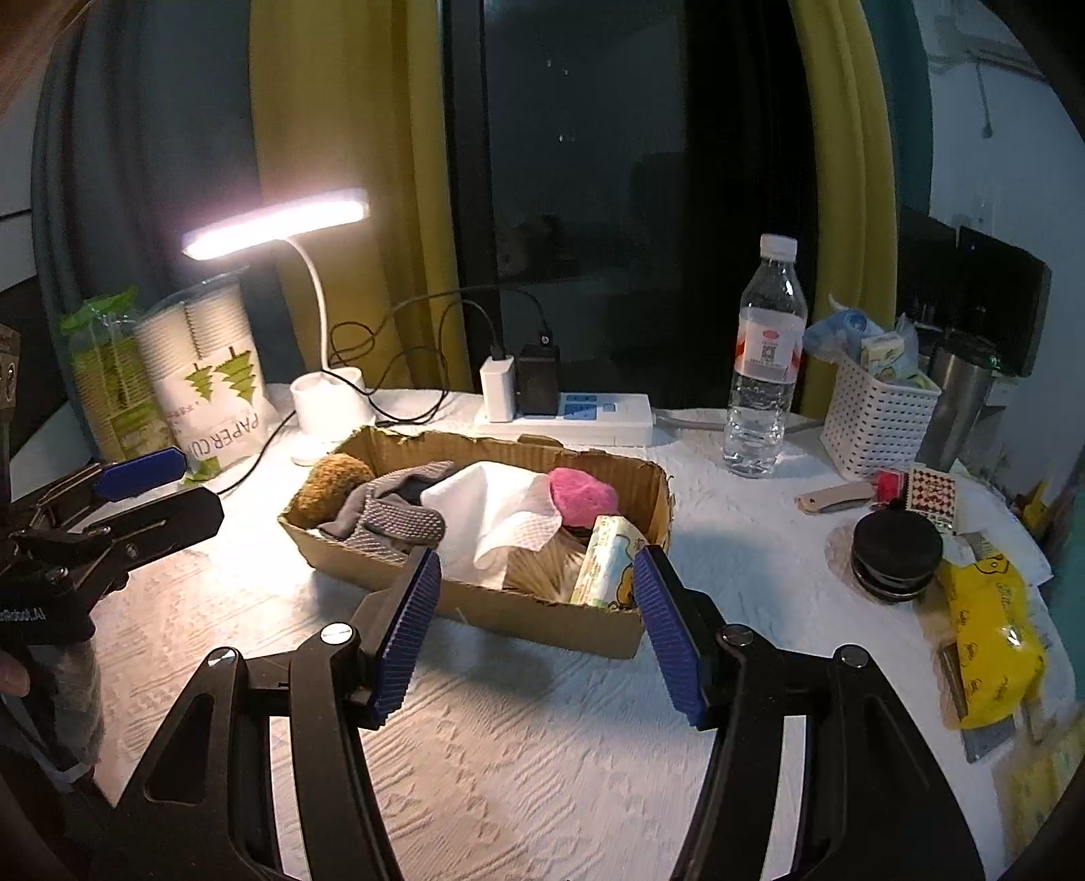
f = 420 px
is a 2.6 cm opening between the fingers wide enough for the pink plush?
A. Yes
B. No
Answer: B.
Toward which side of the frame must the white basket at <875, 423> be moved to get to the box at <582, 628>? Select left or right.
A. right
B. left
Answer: B.
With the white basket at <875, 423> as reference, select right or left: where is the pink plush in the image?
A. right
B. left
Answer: B.
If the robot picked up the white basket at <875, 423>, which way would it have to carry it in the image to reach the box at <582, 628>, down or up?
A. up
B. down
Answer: B.
